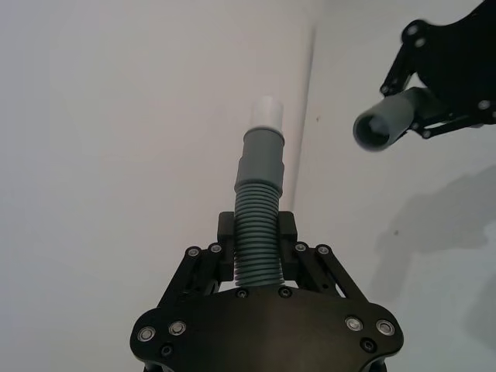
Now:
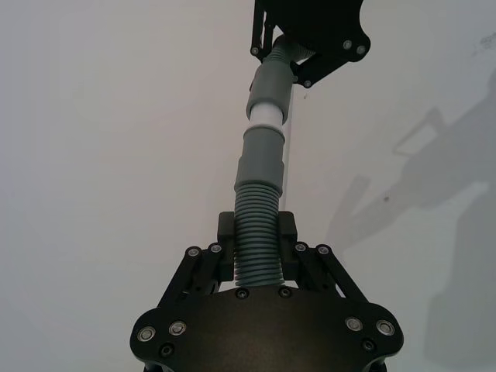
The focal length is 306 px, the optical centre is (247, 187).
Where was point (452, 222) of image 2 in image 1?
[466, 267]
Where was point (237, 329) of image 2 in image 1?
on the gripper
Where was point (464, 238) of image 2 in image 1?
[478, 286]
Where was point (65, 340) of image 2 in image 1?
[53, 337]
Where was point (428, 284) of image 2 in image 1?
[437, 328]
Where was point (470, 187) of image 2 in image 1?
[488, 235]
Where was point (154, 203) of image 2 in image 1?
[160, 204]
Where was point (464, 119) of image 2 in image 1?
[487, 164]
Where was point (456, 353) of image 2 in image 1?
out of view
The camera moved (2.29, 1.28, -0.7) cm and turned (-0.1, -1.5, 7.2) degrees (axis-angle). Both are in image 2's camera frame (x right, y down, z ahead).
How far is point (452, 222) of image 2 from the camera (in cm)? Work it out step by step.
Match in image 1: (466, 267)
Lens distortion: small
Without the rotation = (466, 267) rotated by (0.1, 1.5, -7.2) degrees = (487, 239)
Shift in x = 487 - 452 = 35 px
Pixels from centre = 487 - 247 = 240 px
Depth = (focal length * move right - pixels from centre * move ahead) / shift = (306 * 2.29 - 240 * (-0.7)) / 35 = (700.74 - (-168)) / 35 = 868.74 / 35 = 24.8 cm
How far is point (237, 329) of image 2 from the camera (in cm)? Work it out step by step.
Match in image 1: it moves with the camera, so can't triangulate
Depth ≈ 10.0 cm
